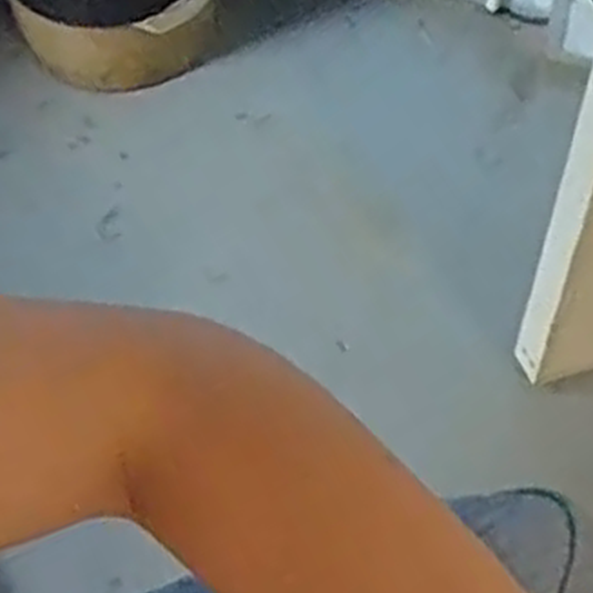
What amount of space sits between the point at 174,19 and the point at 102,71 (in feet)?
0.407

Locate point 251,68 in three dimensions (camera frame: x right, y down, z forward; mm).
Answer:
(-65, -329, 1515)

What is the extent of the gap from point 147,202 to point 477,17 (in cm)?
61.6

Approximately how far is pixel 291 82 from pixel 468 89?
0.860ft

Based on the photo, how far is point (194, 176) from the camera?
146.3 cm

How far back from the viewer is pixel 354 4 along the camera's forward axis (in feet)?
5.326

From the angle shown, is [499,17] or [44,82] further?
[499,17]

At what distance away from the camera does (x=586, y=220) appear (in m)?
1.028

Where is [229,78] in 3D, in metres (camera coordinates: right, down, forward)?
(-0.096, -0.311, 1.508)

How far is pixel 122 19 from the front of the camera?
1.393 meters

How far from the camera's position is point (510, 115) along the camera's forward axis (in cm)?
153.4

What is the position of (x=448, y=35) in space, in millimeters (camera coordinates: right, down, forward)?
(235, -402, 1622)

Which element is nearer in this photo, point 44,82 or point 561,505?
point 561,505

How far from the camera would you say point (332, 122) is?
1518mm

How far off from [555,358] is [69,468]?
95.1 cm

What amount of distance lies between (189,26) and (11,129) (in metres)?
0.284

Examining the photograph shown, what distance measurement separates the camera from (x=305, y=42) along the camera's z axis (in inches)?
61.22

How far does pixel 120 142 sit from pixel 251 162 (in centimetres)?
18.2

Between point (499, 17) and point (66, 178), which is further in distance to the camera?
point (499, 17)

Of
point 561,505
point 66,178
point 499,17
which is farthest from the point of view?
point 499,17

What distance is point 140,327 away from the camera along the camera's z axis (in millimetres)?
345

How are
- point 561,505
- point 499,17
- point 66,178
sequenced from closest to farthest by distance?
point 561,505
point 66,178
point 499,17

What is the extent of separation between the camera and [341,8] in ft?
5.277
